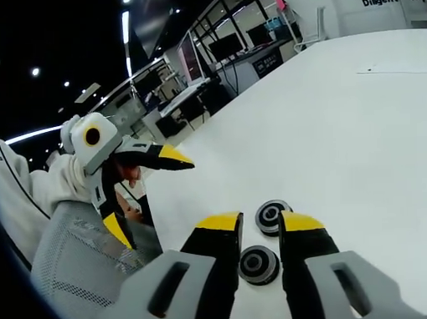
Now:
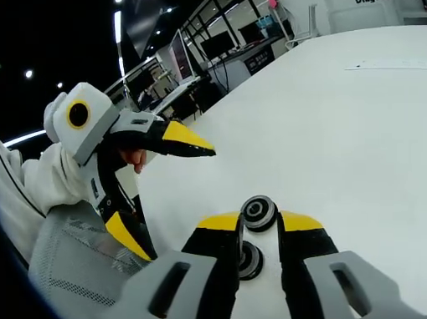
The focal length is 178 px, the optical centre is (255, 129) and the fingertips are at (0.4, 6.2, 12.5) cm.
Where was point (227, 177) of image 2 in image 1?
[233, 178]
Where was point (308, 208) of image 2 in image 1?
[314, 210]
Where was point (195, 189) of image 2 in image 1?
[204, 192]
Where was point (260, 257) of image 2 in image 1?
[277, 262]
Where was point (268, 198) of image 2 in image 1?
[285, 202]
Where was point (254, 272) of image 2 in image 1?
[270, 277]
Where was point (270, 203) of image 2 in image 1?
[286, 207]
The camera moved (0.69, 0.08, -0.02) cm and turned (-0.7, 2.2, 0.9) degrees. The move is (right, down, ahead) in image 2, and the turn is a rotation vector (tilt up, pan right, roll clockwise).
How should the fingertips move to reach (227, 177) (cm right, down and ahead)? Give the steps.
Match in image 1: (233, 178)
Lens distortion: small
With the camera's turn undone = (233, 178) rotated by (0.7, -2.2, -0.9) degrees = (227, 176)
Disparity in y = 176 - 177 = -1 px, too small to triangulate
Depth ~ 28.5 cm
Right of the camera ~ -4.6 cm
Down from the camera ~ 8.0 cm
From the fingertips = (right, down, depth) - fingertips = (-4.6, 8.0, 28.5) - (0.4, 6.2, 12.5) = (-5.0, 1.8, 16.0) cm
Is that point where the fingertips would close? no
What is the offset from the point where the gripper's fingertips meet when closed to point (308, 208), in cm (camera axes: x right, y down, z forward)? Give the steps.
Match in image 1: (314, 210)
Lens distortion: too large to triangulate
Depth ~ 17.6 cm
Right of the camera ~ 5.9 cm
Down from the camera ~ 8.7 cm
From the fingertips = (right, down, depth) - fingertips = (5.9, 8.7, 17.6) - (0.4, 6.2, 12.5) = (5.5, 2.5, 5.1) cm
Is that point where the fingertips would close? no
